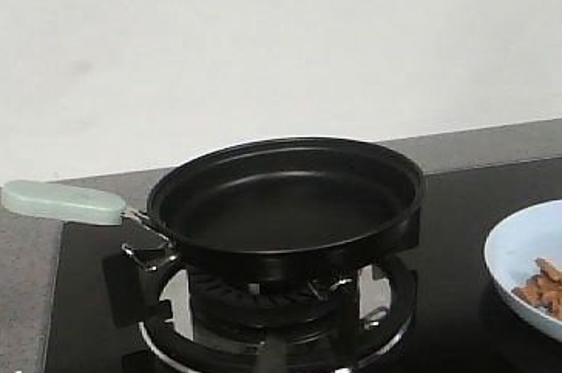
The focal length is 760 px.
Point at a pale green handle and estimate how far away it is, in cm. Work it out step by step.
Location: (65, 202)
Edge pixels: (2, 194), (123, 211)
Apparent size = sqrt((123 - 2)^2 + (211 - 194)^2) = 122 px
True size: about 6.3 cm
Distance = focal length * true size / apparent size = 760 * 6.3 / 122 = 39.2 cm
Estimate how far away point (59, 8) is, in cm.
64.0
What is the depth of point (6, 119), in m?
0.680
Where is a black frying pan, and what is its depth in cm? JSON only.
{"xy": [295, 208], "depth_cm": 49.3}
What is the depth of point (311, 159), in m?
0.521
